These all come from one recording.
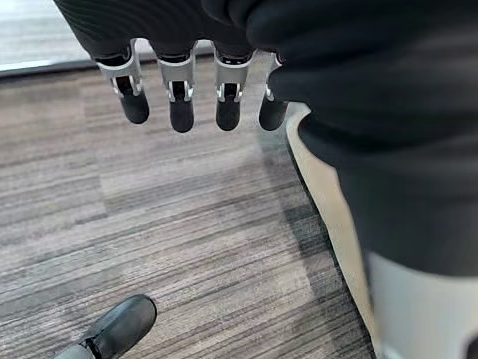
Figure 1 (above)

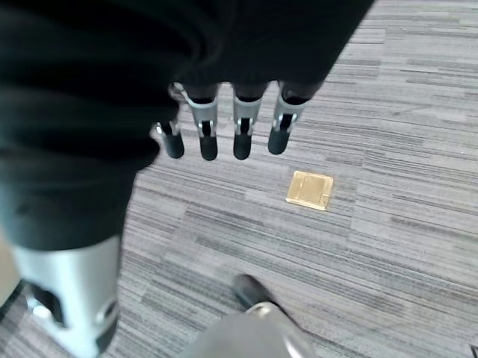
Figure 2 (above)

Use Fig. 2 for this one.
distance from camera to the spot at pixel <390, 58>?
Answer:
77.2cm
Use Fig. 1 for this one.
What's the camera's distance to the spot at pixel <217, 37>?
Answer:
10.2cm
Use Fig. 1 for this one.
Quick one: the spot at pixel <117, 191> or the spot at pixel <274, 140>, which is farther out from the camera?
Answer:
the spot at pixel <274, 140>
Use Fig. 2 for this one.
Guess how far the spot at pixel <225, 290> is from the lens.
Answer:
57.9cm
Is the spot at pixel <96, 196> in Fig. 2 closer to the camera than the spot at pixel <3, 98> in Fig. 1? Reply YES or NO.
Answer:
YES
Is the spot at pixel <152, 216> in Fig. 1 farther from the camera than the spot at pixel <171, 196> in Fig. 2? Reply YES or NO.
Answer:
NO
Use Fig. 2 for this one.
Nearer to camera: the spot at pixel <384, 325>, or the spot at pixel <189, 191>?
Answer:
the spot at pixel <384, 325>
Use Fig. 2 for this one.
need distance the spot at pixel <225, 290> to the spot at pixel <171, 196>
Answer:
32.6cm
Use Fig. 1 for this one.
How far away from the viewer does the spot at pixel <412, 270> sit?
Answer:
6.9cm
